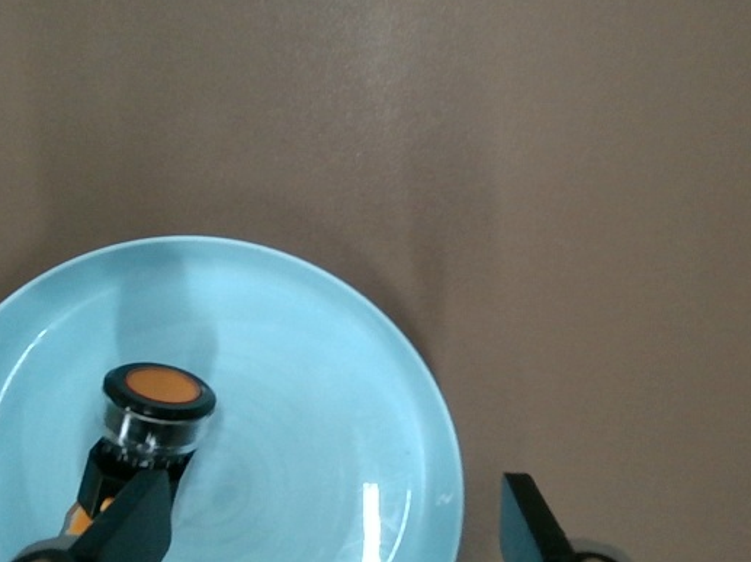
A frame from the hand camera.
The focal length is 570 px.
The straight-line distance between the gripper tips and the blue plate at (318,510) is 5cm.
